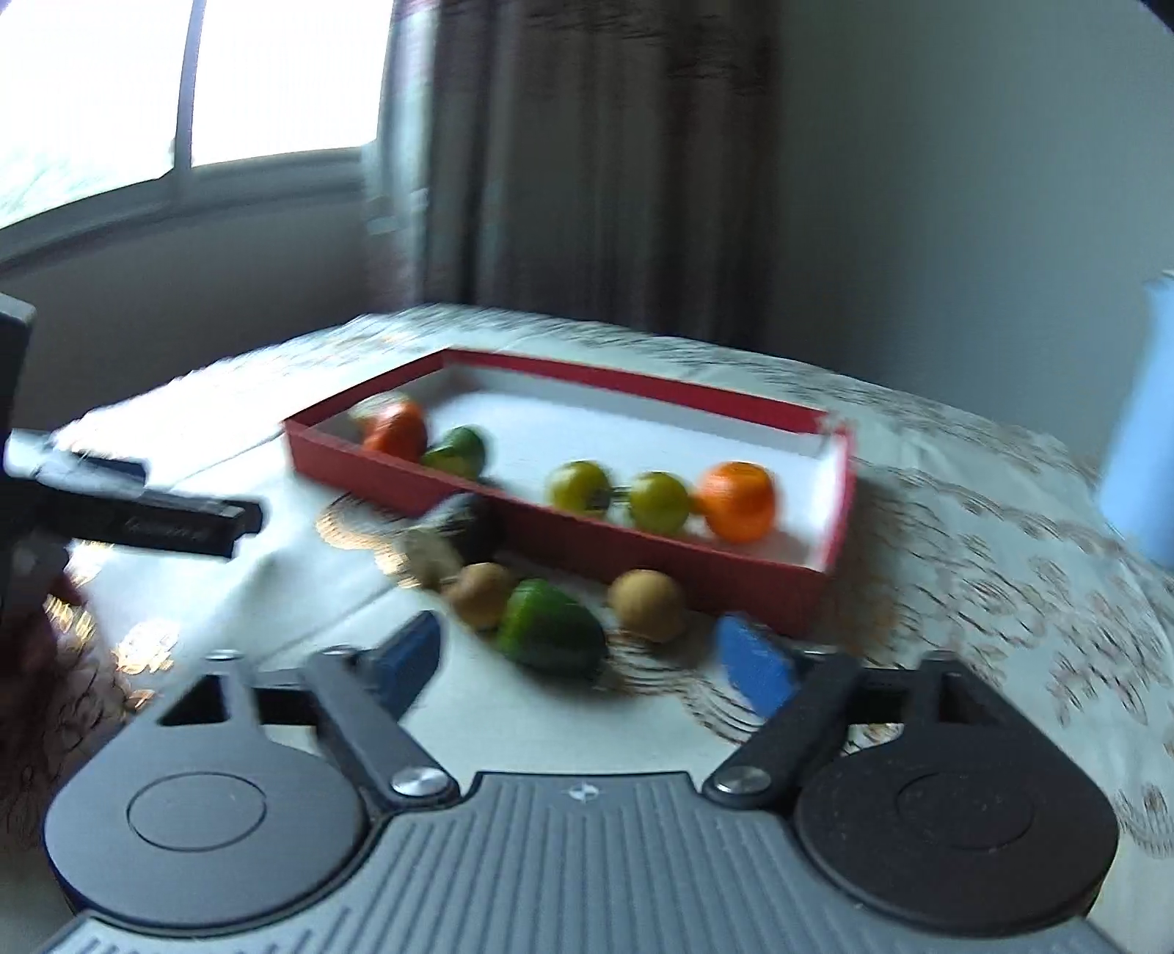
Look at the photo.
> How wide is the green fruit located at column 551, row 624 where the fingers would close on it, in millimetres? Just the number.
40
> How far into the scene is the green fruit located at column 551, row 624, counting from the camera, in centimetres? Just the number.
18.7
